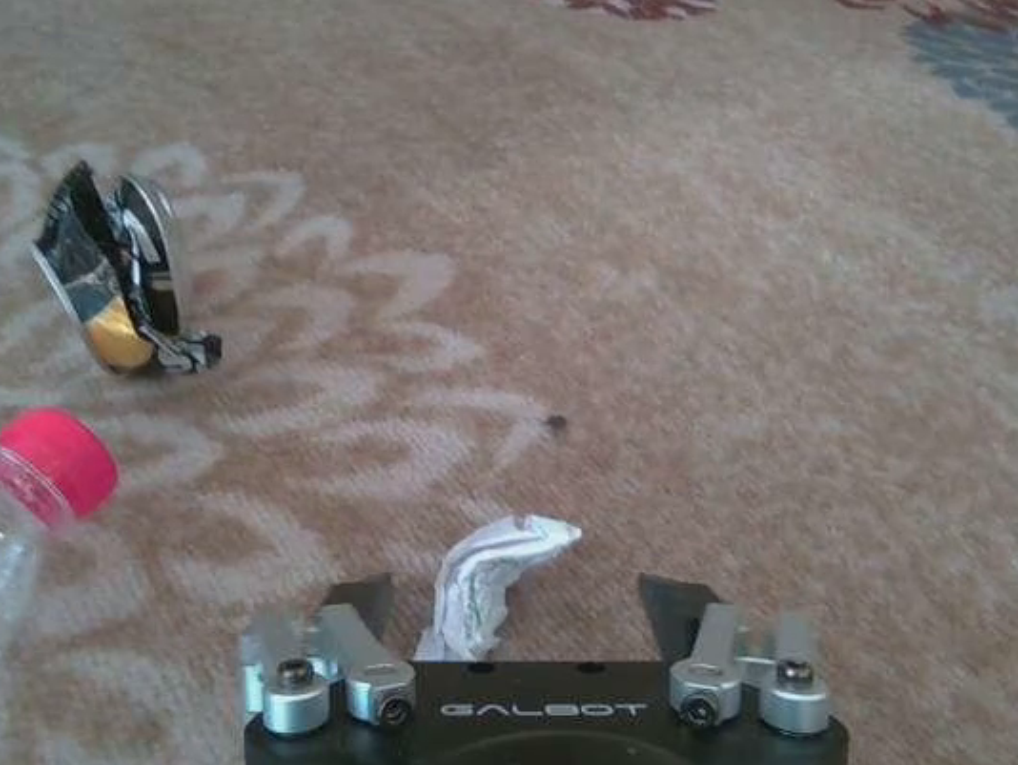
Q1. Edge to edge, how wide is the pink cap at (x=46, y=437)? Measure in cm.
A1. 1.6 centimeters

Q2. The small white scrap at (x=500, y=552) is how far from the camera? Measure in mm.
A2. 221 millimeters

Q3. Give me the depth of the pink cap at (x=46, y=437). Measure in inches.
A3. 7.7 inches

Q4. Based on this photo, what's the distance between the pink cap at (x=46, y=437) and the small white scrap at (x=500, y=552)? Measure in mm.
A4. 127 millimeters

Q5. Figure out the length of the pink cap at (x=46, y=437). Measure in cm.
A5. 3.1 centimeters

